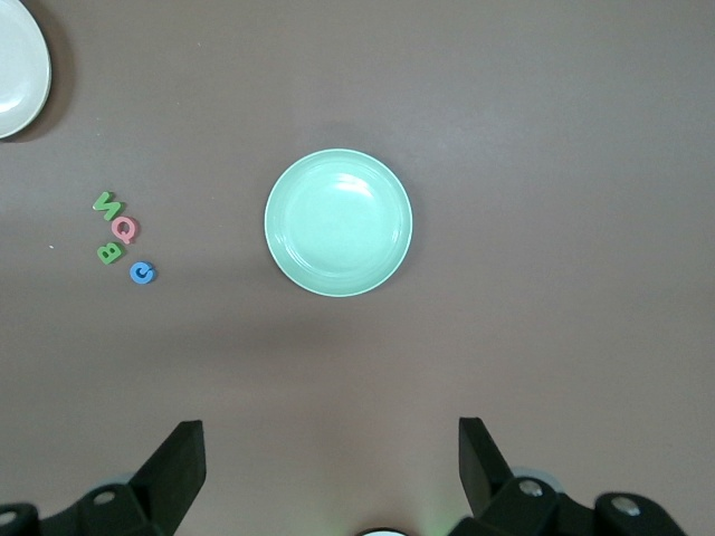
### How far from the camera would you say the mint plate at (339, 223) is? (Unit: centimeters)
60.1

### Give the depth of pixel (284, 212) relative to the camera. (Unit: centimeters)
59.4

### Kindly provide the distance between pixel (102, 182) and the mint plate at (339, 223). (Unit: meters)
0.335

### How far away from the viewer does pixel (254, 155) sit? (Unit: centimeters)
59.0

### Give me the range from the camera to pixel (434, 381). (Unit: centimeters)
64.5

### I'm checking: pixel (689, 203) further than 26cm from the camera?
yes

